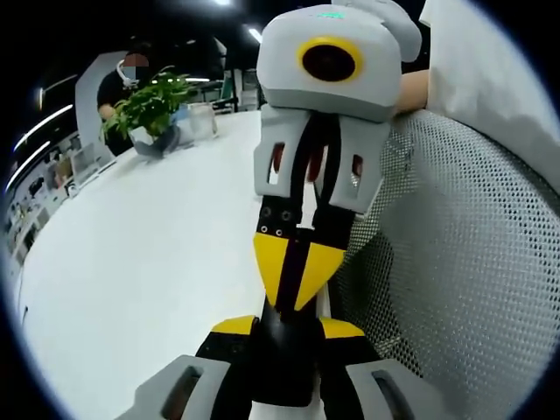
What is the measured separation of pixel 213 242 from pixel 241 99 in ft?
20.401

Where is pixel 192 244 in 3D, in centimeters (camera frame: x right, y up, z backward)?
(-10.7, -2.0, -18.5)

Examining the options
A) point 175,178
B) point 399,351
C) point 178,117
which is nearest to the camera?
point 399,351

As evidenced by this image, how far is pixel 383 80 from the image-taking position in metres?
0.060

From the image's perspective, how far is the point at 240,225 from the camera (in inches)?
8.23

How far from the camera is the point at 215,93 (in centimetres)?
474.4

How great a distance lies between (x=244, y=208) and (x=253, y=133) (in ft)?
1.511

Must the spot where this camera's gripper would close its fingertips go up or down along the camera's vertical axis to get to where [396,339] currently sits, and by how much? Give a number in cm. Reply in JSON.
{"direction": "down", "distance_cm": 4.0}

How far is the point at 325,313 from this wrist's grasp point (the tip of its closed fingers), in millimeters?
32

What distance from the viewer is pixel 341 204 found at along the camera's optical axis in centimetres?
10.0

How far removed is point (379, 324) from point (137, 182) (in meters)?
0.532

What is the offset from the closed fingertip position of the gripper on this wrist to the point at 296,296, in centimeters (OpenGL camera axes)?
(0.7, 0.7, 1.4)

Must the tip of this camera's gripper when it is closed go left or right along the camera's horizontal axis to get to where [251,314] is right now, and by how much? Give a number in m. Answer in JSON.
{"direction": "left", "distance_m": 0.027}

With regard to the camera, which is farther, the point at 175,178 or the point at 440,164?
the point at 175,178

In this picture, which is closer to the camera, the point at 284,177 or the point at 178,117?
the point at 284,177

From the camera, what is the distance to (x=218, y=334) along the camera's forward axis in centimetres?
7.6

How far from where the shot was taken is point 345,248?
104mm

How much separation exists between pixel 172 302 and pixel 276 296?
0.329 ft

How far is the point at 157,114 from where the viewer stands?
411mm

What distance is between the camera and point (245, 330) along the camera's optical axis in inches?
3.31

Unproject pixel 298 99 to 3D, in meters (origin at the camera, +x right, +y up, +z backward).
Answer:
(0.005, 0.073, -0.088)

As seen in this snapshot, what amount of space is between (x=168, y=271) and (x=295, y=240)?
0.140 metres

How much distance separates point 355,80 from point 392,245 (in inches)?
5.27

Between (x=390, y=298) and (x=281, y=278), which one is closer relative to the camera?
(x=281, y=278)

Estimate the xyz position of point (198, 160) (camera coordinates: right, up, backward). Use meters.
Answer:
(-0.223, 0.161, -0.391)

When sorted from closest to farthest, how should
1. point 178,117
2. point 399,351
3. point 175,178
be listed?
point 399,351 < point 175,178 < point 178,117

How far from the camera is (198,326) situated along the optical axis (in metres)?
0.117
